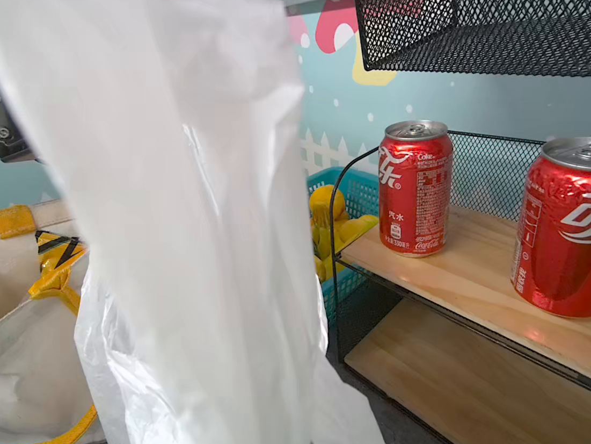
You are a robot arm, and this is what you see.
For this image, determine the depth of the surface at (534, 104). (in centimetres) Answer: 43.1
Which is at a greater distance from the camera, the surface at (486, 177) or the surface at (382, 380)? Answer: surface at (486, 177)
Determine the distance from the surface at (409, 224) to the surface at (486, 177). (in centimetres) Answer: 23.6
